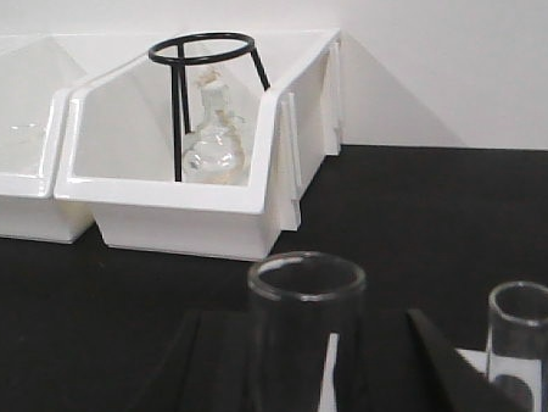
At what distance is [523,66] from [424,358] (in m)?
0.484

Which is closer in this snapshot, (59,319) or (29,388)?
(29,388)

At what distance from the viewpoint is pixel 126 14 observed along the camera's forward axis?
603 millimetres

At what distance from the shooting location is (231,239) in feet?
1.369

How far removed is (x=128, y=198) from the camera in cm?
40.6

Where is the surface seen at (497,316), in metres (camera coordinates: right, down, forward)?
(0.050, 0.025, 0.135)

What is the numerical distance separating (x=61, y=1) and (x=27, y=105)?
0.113 metres

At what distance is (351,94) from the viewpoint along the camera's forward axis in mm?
569

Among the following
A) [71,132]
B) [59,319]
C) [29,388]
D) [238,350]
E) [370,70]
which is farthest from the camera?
[370,70]

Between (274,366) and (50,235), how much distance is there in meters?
0.414

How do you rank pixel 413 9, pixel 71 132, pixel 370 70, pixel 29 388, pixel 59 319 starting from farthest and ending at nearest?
1. pixel 370 70
2. pixel 413 9
3. pixel 71 132
4. pixel 59 319
5. pixel 29 388

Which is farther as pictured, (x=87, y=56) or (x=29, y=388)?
(x=87, y=56)

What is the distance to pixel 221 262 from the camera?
42.9cm

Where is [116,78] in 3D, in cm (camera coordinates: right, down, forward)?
(-12.1, -9.8, 47.0)

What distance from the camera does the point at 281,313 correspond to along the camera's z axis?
0.099m

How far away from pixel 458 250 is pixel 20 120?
1.393 feet

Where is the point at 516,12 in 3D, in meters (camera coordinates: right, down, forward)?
(0.201, -0.160, 0.492)

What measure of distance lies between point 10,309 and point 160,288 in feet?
0.315

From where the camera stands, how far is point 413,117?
0.562 m

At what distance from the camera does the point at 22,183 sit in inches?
17.03

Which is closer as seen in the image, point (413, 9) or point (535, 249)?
point (535, 249)

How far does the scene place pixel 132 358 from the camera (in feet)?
1.151

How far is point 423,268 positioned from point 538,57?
234 mm
